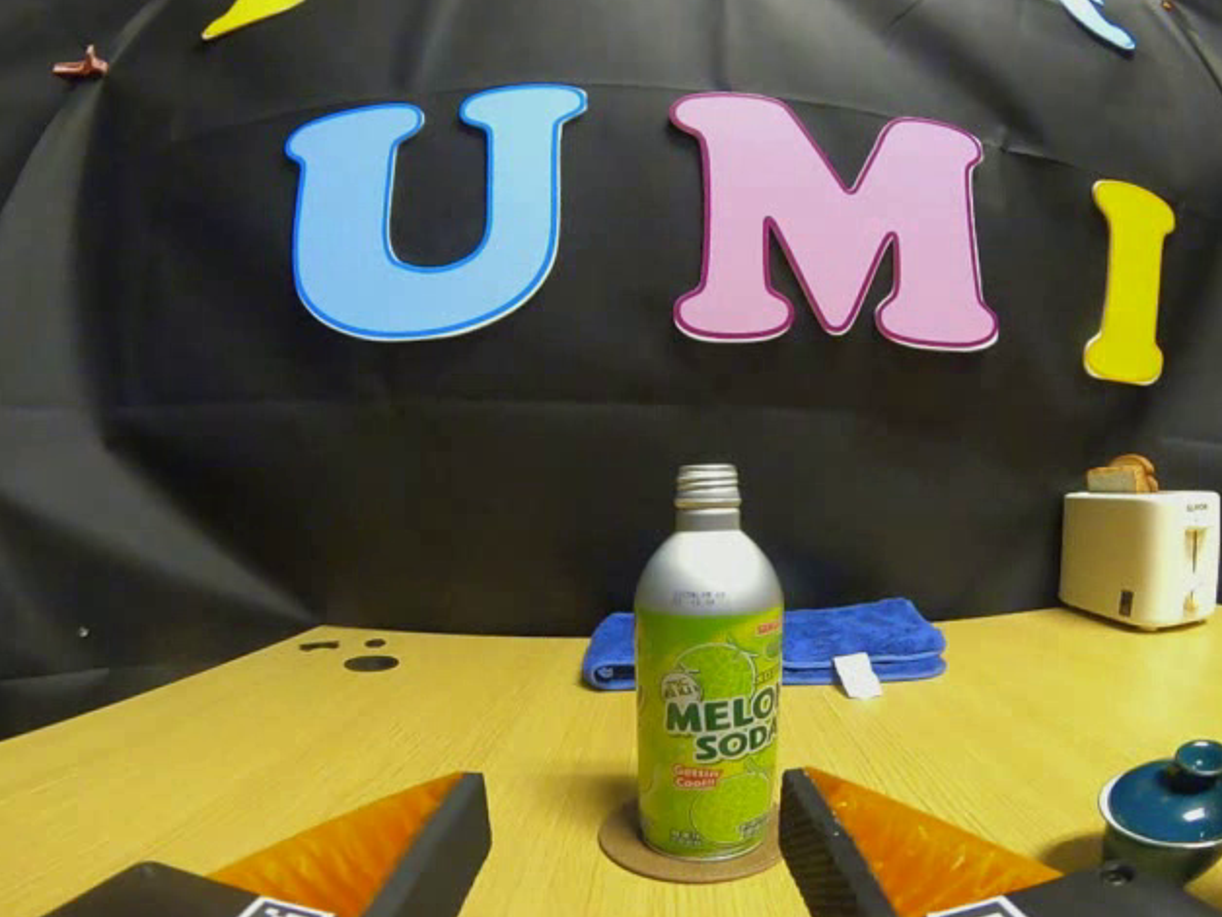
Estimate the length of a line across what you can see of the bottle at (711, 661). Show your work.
Real span ~ 6.0 cm
Edge pixels: (635, 661), (781, 661)
Apparent span = 781 - 635 = 146 px
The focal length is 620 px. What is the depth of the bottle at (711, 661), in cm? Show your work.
Distance from the camera = focal length * real span / apparent span = 620 * 6.0 / 146 = 25.5 cm
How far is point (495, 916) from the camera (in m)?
0.205
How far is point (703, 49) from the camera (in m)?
0.545
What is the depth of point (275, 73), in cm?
53.7
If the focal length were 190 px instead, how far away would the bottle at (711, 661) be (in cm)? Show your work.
Distance from the camera = focal length * real span / apparent span = 190 * 6.0 / 146 = 7.8 cm
